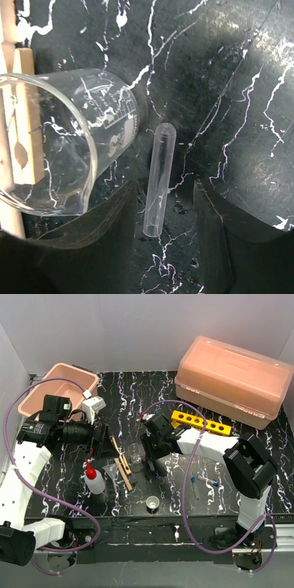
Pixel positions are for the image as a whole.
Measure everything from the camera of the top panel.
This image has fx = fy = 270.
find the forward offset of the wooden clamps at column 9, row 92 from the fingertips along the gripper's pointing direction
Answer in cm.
Still 4.6 cm.
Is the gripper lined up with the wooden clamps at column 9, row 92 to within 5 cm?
no
